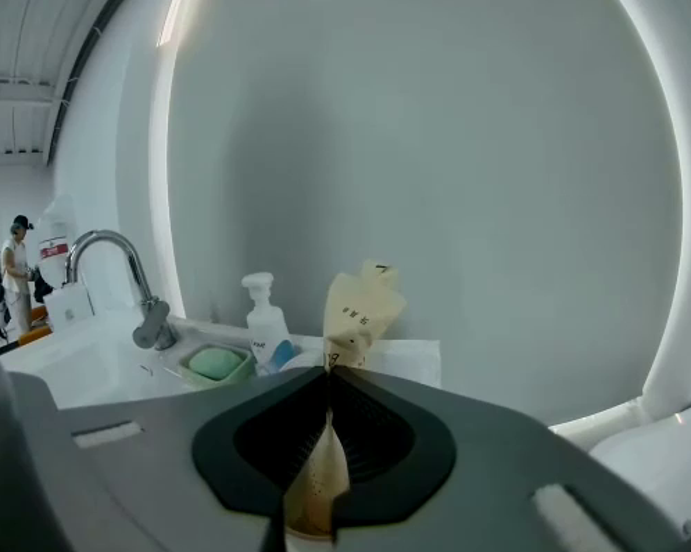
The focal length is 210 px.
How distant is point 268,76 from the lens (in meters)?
0.351

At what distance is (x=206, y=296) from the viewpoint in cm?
55.0

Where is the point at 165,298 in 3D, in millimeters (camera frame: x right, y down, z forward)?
(-593, 82, 558)

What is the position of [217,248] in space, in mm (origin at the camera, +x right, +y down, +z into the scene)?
(-340, -70, 496)

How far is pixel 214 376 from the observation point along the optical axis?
0.257 metres

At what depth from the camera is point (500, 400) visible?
39.3 cm

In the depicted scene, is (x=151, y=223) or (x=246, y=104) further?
(x=151, y=223)

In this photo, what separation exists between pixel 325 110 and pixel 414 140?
7.33 inches

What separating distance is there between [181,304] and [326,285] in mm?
551

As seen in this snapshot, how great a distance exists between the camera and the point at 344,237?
1.322ft

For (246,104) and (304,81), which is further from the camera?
(246,104)

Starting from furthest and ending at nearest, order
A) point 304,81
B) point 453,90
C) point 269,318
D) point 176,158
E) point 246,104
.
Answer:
point 176,158, point 246,104, point 304,81, point 453,90, point 269,318

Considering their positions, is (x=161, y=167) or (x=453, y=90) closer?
(x=453, y=90)

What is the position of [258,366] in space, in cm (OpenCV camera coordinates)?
(-11.6, 12.5, 26.0)

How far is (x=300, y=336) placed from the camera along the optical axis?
0.315 m

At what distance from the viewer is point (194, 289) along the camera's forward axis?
56.1 centimetres

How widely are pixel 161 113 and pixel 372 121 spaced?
0.714 m

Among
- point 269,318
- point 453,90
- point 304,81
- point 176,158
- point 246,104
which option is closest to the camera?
point 269,318

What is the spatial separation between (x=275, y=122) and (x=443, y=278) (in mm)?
475

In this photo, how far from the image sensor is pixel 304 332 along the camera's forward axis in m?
0.480

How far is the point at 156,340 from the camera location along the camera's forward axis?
0.291 meters

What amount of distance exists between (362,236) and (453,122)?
0.270 m

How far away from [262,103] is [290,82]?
8.0 centimetres
